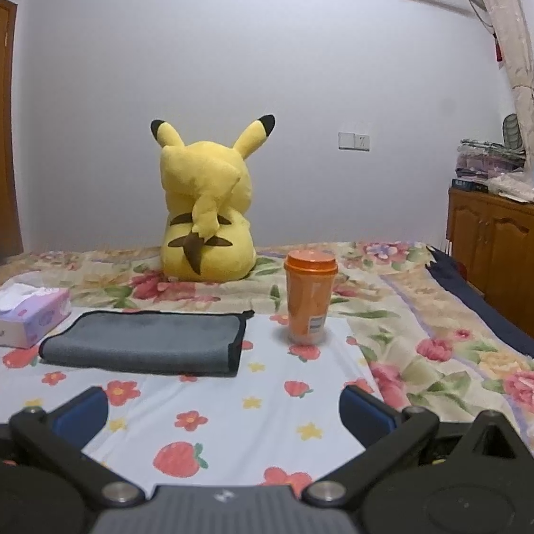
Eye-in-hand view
Relative to the tissue box @ (19, 327), which way is the yellow plush toy @ (204, 176) in the photo: right or left? -> right
Suppose the fingers open to 9.7 cm. Is the orange cup @ (312, 270) narrow enough to slip between them? Return a boolean. -> true
With respect to the tissue box @ (19, 327), is the orange cup @ (312, 270) on the right or the left as seen in the photo? -> right
Someone wants to drag the tissue box @ (19, 327) to the grey towel @ (148, 340). Do they drag it right or left in the picture? -> right
To reach where the orange cup @ (312, 270) sits, must the yellow plush toy @ (204, 176) move closer to the camera or farther from the camera? -> closer
